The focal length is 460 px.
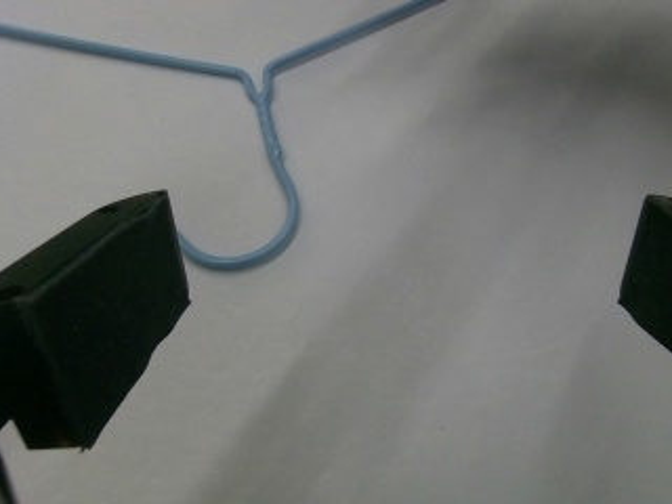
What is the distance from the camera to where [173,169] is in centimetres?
19.4

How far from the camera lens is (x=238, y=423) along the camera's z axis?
0.482 feet

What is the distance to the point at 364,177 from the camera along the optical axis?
0.630ft

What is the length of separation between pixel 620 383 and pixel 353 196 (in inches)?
4.77

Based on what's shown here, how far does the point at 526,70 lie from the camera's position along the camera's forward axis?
0.737 ft

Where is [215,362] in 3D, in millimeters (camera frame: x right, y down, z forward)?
(-40, 37, 156)

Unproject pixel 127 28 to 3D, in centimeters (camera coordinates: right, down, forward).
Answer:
(-10.2, -11.0, 23.4)

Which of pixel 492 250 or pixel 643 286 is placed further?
pixel 492 250

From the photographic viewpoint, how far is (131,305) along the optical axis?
7.7 centimetres

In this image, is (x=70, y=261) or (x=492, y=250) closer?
(x=70, y=261)

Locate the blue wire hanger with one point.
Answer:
(267,116)

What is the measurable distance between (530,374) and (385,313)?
55 mm

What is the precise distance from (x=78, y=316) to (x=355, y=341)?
0.343 ft

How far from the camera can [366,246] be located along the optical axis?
0.580 ft

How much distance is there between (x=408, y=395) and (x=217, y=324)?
70 millimetres

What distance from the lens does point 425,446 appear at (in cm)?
14.3

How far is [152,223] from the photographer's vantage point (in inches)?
3.25

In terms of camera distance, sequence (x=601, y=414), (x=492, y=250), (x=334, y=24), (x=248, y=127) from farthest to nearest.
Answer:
1. (x=334, y=24)
2. (x=248, y=127)
3. (x=492, y=250)
4. (x=601, y=414)
